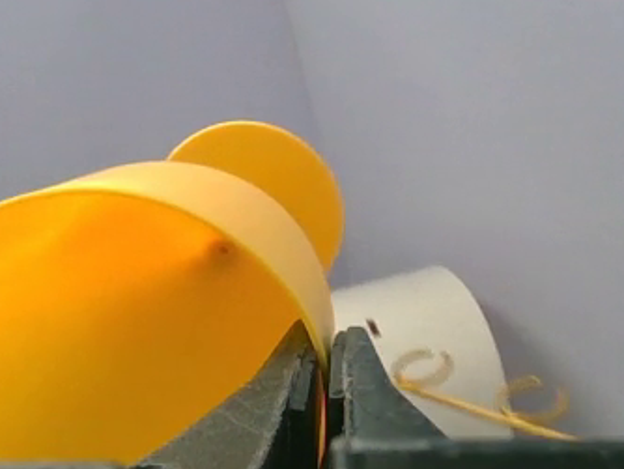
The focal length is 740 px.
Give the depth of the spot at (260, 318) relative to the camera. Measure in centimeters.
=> 19.9 centimeters
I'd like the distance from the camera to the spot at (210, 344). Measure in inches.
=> 7.8 inches
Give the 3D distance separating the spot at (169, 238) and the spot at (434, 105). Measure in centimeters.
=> 62.8 centimeters
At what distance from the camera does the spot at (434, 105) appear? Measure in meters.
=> 0.785 meters
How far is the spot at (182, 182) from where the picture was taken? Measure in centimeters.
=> 14.7 centimeters
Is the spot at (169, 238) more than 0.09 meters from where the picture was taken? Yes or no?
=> yes
